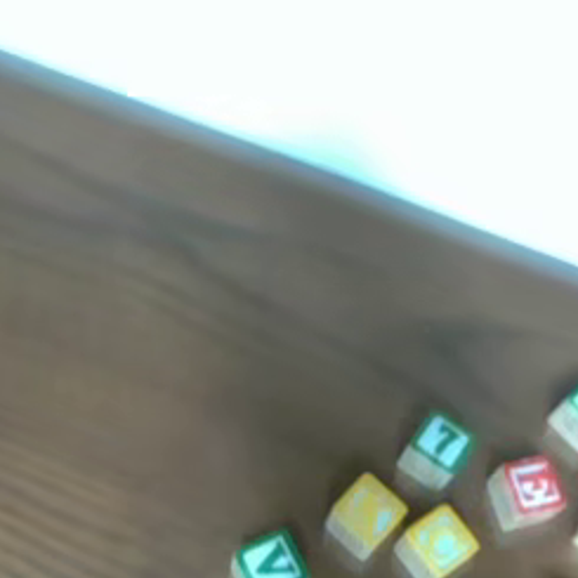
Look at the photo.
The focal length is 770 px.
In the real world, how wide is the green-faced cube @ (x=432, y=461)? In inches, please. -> Roughly 1.3 in.
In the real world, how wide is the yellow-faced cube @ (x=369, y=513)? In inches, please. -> Roughly 1.5 in.
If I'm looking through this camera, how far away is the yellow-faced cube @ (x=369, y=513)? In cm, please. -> Somewhere near 40.2 cm.
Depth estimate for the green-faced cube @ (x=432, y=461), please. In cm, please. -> Close to 42.0 cm.
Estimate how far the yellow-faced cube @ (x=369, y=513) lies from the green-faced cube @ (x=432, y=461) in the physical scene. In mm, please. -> Around 48 mm.
